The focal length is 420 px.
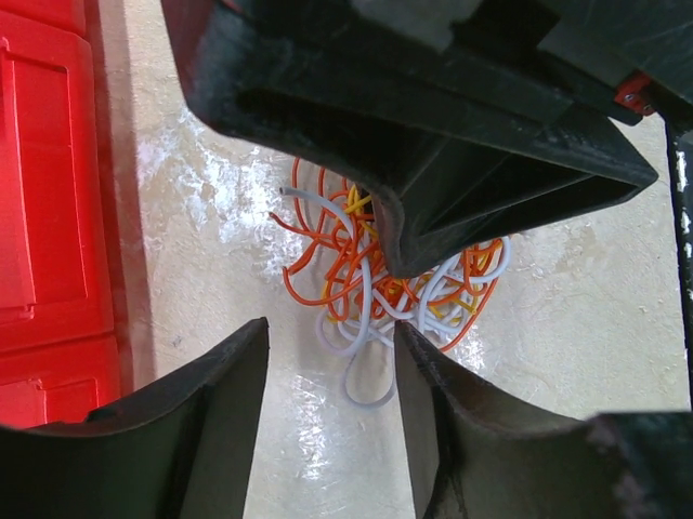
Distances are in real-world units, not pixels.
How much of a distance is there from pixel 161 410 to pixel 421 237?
0.244 ft

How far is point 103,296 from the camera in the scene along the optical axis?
0.17 meters

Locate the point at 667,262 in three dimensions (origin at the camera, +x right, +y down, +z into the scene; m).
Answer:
(0.146, 0.000, 0.194)

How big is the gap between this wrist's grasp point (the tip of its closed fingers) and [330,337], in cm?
5.1

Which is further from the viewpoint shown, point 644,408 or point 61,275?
point 644,408

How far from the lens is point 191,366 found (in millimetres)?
101

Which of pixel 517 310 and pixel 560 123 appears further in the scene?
pixel 517 310

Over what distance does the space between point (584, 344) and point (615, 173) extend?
0.454 feet

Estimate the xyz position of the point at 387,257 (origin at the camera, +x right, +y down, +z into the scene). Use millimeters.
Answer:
(10, -2, 128)

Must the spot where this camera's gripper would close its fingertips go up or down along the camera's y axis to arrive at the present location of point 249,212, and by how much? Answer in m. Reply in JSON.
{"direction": "up", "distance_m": 0.048}

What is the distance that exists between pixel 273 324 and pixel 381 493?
0.315 ft

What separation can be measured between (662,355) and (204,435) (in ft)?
0.68

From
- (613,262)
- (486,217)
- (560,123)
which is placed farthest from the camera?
(613,262)

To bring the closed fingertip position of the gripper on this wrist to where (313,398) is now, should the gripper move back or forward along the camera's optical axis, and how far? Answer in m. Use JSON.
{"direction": "forward", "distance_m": 0.051}

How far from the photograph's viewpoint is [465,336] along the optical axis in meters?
0.20

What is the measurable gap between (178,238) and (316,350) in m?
0.08

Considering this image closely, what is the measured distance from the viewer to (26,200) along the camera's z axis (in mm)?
152

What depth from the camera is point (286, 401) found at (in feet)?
0.66

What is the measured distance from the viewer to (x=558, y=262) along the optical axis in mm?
195

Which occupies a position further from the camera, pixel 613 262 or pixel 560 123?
pixel 613 262

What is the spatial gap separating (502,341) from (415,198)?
0.425 ft

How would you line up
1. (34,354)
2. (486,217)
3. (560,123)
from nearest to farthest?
(560,123) < (486,217) < (34,354)

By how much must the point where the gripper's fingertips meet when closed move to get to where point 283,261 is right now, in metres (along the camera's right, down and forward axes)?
(-0.025, -0.025, 0.049)

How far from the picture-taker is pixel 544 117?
60 millimetres

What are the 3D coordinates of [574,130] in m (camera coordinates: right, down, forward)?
(0.038, -0.023, 0.072)

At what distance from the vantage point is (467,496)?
6.3 cm

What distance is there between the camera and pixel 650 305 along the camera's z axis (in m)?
0.20
